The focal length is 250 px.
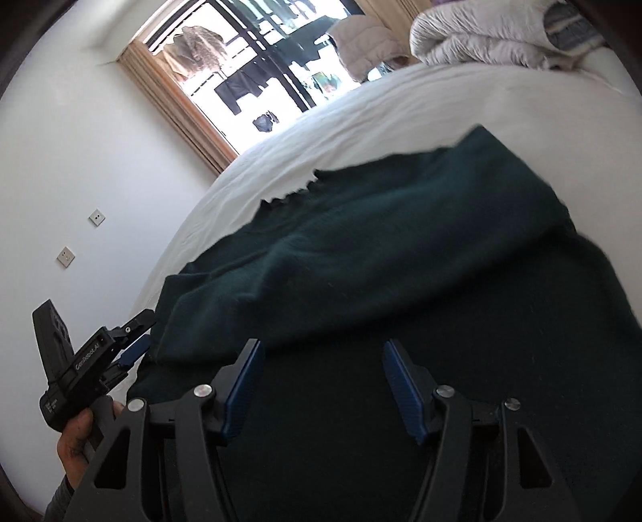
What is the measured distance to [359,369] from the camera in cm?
12.9

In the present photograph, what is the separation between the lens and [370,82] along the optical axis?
39.02 inches

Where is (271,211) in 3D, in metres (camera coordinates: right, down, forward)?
(-0.070, -0.093, 0.335)

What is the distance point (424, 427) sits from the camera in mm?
57

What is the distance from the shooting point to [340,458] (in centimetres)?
9.9

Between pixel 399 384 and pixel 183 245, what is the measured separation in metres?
0.592

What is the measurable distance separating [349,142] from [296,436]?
1.439 ft

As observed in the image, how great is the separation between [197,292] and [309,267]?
0.152 m

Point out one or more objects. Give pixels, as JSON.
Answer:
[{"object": "quilt", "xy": [481, 36]}]

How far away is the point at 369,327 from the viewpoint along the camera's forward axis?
143mm

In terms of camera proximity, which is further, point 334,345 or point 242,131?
point 242,131

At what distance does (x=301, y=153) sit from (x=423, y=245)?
18.41 inches

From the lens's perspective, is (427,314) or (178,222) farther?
(178,222)

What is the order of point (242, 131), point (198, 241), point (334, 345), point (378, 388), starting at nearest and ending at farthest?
point (378, 388)
point (334, 345)
point (198, 241)
point (242, 131)

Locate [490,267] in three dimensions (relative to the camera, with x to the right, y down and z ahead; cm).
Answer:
(9.7, -0.6, 11.7)

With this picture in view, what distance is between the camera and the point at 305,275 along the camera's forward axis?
0.175m

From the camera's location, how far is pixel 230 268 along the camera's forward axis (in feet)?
0.894

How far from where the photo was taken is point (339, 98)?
984 mm
